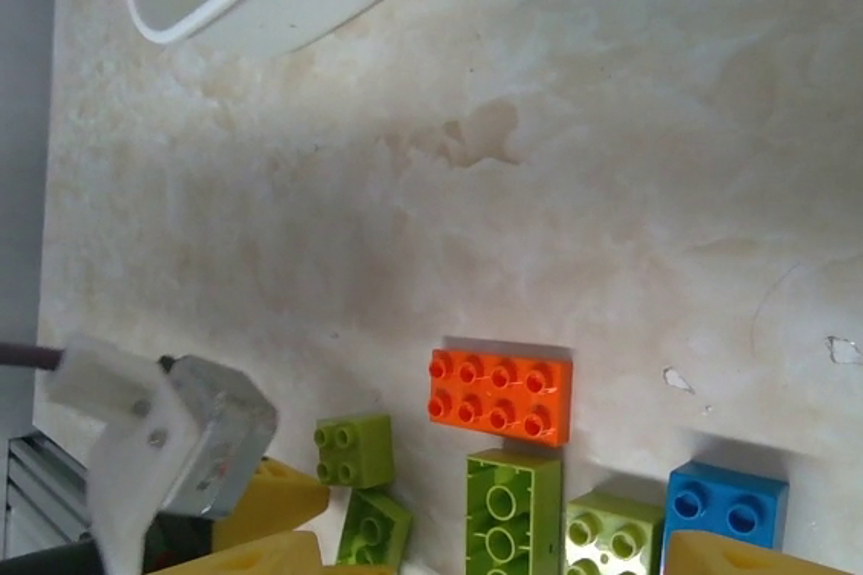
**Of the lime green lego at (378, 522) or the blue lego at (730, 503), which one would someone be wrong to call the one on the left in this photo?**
The blue lego.

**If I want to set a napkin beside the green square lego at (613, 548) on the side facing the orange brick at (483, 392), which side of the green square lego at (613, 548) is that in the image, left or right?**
Left.

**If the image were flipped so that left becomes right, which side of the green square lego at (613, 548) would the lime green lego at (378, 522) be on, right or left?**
Right.

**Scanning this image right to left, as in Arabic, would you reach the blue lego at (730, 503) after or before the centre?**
Before.

